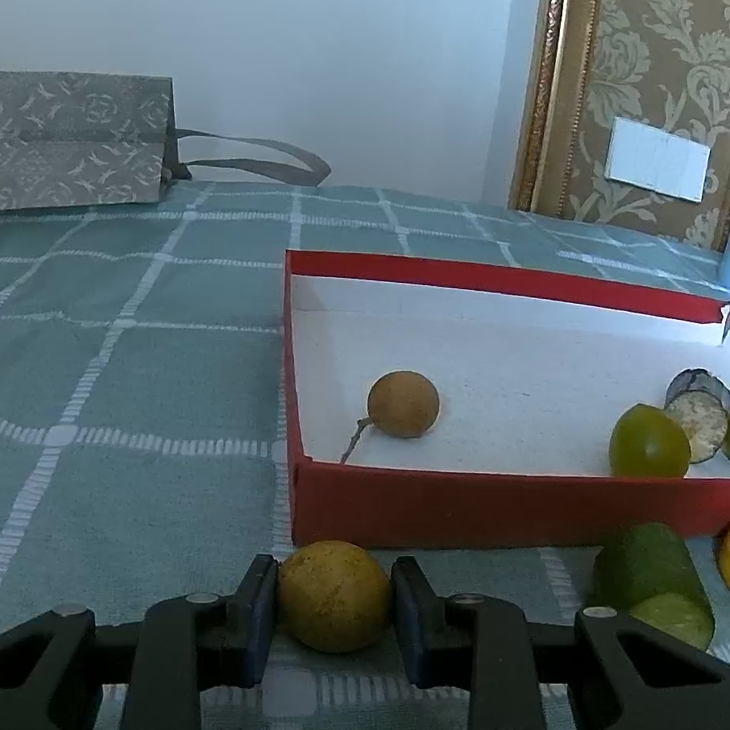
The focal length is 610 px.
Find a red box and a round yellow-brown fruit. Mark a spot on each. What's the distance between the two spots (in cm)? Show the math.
Red box: at (534, 360), depth ≈ 30.7 cm
Round yellow-brown fruit: at (333, 593), depth ≈ 13.3 cm
Offset across the image ≈ 12.8 cm
Depth offset = 30.7 - 13.3 = 17.4 cm
Total distance = √(offset across the image² + depth offset²) = √(12.8² + 17.4²) = 21.6 cm
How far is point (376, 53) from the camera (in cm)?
68.3
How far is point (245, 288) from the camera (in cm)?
35.7
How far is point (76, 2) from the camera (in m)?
0.594
